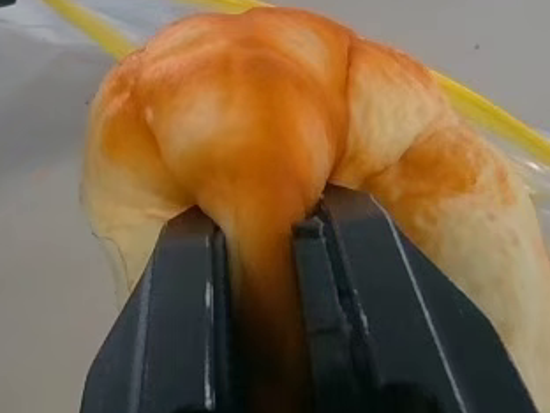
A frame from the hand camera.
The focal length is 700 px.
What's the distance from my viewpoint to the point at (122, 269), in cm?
10.2 cm.
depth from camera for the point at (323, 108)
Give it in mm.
93 mm.
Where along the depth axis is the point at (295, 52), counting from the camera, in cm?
9.7 cm.
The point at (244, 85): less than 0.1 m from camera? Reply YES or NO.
YES.
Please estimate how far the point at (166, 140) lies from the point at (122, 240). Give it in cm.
1.9 cm.
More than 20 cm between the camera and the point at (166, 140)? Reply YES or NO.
NO.
